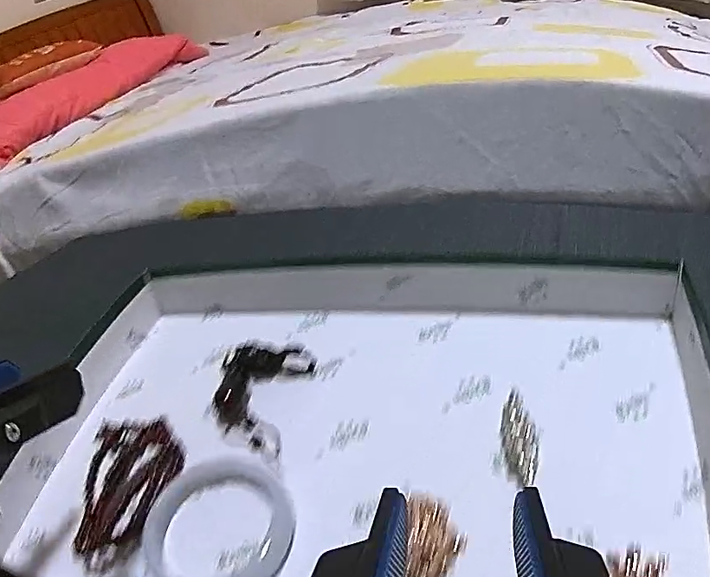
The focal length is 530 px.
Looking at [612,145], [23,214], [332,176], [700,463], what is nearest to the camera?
[700,463]

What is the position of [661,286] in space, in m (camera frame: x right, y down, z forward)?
(0.151, -0.005, 0.236)

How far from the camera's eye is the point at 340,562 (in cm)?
8.9

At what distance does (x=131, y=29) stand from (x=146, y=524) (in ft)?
7.547

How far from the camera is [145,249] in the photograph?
521 millimetres

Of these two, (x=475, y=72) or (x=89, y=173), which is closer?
(x=475, y=72)

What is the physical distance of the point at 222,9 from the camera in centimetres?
194.2

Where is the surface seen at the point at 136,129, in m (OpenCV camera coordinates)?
(-0.323, -0.236, 0.710)

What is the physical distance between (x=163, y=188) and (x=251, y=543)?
1.650ft

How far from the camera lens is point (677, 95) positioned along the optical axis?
14.60 inches

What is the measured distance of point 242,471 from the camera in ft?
0.739

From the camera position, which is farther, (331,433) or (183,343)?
(183,343)

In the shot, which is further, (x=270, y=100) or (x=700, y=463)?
(x=270, y=100)

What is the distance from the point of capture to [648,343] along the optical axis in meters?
0.233

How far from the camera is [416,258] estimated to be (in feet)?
0.927

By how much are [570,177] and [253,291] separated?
0.283 m

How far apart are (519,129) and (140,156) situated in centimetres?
44.5

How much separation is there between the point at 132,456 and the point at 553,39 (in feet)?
2.328

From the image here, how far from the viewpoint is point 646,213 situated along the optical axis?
1.262ft

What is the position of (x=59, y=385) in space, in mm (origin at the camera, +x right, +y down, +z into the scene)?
(-102, 28, 160)

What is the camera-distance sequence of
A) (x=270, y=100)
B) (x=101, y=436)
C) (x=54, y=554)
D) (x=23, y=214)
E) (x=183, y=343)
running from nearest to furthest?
(x=54, y=554), (x=101, y=436), (x=183, y=343), (x=270, y=100), (x=23, y=214)

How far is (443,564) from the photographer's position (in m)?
0.165

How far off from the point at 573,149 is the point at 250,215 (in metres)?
0.314
